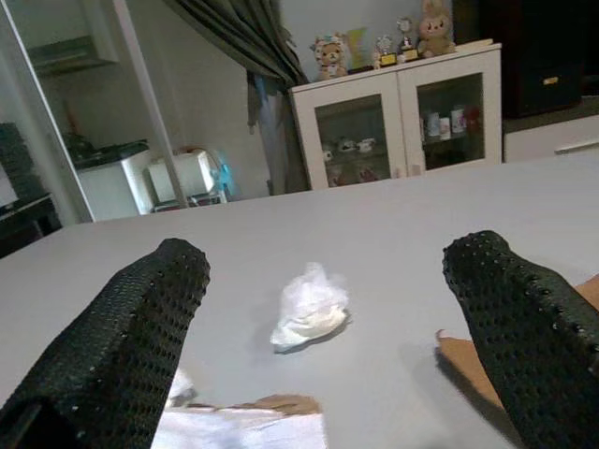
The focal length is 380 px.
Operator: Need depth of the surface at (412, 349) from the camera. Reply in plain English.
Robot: Relative to the camera, the surface at (412, 349) sits at a depth of 0.249 m.
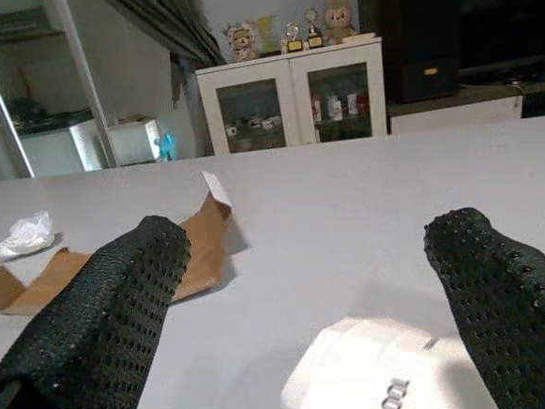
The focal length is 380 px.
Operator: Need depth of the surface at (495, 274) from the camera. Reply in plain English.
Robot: Relative to the camera, the surface at (495, 274) sits at a depth of 0.074 m.
